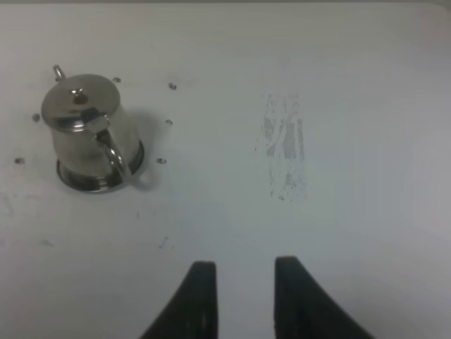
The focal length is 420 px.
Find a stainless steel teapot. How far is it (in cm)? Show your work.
Pixel: (99, 150)
Edges: (77, 75), (108, 189)
Size in the image = sqrt((108 - 77)^2 + (189 - 75)^2) = 118 px
Real size: about 11.8 cm
Distance from the camera = focal length * real size / size in the image = 420 * 11.8 / 118 = 42.0 cm
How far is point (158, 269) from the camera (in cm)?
39.2
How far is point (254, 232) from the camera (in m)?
0.41
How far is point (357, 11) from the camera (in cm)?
65.5
